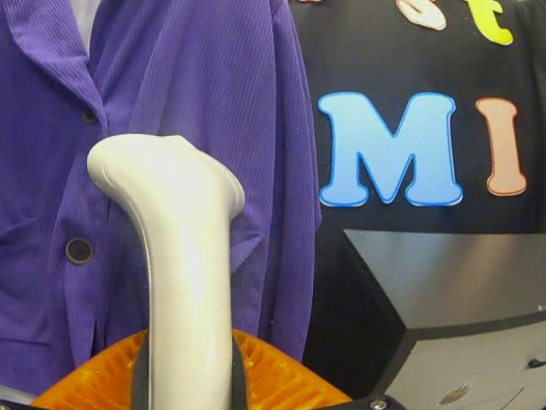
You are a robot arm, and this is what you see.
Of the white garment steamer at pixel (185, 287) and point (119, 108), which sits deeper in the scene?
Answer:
point (119, 108)
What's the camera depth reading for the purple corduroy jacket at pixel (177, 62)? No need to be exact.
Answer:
roughly 23 cm
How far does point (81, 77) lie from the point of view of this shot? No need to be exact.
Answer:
roughly 21 cm
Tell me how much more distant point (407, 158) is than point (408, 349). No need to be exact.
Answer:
roughly 53 cm
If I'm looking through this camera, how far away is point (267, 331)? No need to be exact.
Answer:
roughly 28 cm
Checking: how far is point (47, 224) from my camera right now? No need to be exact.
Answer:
roughly 23 cm
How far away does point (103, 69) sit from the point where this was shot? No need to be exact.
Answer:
roughly 23 cm
